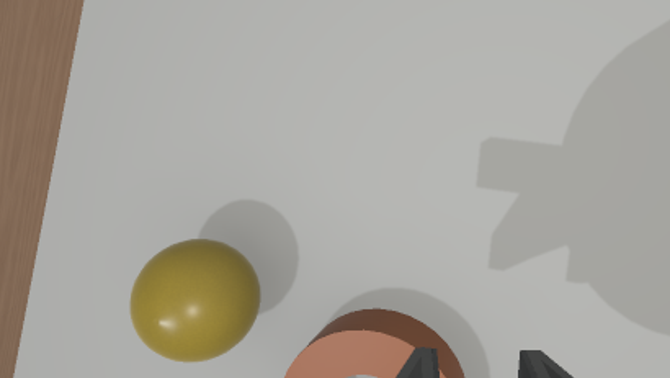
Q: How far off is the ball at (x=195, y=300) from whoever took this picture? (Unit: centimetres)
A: approximately 14.7 centimetres
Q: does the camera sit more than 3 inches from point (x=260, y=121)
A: yes
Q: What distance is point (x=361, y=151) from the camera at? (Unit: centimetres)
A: approximately 16.2 centimetres
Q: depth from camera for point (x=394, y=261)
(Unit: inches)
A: approximately 6.4 inches
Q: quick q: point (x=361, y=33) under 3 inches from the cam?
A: no
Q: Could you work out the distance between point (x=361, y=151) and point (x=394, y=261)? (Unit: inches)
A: approximately 1.5 inches
